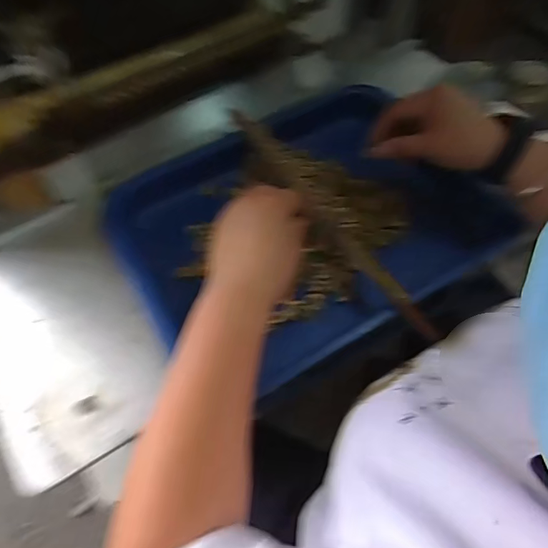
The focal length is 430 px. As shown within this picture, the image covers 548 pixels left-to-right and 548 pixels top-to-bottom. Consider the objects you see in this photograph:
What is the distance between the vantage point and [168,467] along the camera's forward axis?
275 millimetres

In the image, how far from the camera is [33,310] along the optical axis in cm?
45.7

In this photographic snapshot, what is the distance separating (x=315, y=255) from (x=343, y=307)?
0.203 feet

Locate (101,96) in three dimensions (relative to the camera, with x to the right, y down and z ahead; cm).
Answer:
(-18.9, -19.4, 47.2)

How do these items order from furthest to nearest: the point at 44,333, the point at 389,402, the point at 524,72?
the point at 524,72 → the point at 44,333 → the point at 389,402

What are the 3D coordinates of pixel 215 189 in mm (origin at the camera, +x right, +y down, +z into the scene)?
(-71, -102, 525)

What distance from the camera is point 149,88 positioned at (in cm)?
50.5

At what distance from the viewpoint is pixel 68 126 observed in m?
0.640

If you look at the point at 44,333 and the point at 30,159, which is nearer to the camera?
the point at 44,333

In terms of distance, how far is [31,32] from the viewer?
392mm

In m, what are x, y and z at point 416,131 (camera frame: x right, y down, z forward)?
(0.134, -0.134, 0.408)

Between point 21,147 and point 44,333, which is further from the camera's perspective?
point 21,147

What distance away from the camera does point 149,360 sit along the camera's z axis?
42.6cm

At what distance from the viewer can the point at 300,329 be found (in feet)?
1.403

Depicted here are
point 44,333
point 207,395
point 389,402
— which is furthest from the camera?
point 44,333

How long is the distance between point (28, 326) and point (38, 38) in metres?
0.279

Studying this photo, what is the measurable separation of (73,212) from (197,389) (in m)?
0.342

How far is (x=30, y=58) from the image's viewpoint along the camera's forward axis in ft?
1.359

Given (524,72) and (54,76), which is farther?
(524,72)

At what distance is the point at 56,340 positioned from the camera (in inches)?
17.46

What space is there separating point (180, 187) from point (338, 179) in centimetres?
19.0

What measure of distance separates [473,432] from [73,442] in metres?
0.331

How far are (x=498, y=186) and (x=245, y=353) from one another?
28.7 centimetres
